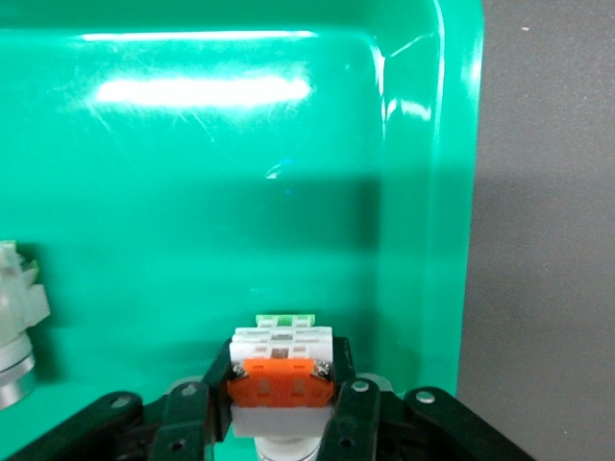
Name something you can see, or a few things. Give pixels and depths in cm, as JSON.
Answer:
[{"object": "white-grey block button", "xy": [281, 369], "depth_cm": 12.9}, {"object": "smooth green tray", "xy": [422, 240], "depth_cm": 12.7}]

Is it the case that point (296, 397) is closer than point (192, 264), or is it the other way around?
point (296, 397)

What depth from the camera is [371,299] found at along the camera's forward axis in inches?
6.25

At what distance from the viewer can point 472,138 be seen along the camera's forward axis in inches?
4.54

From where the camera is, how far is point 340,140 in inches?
5.66

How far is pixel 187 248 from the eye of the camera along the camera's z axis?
15.3 centimetres

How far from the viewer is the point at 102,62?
13.6 cm

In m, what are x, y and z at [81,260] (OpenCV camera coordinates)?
(-0.096, 0.011, 0.154)

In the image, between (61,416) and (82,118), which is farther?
(61,416)

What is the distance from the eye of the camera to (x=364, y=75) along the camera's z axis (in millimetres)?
138

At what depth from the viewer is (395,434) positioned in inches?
4.17

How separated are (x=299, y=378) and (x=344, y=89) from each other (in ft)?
0.35

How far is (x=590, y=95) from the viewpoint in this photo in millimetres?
142

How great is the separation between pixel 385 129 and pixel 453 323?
0.07m

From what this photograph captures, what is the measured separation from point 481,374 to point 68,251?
0.19 metres

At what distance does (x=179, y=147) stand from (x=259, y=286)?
0.07 m

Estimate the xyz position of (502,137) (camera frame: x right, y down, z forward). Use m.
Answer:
(0.075, -0.038, 0.145)

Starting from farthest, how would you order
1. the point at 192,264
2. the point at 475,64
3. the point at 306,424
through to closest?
the point at 192,264, the point at 306,424, the point at 475,64
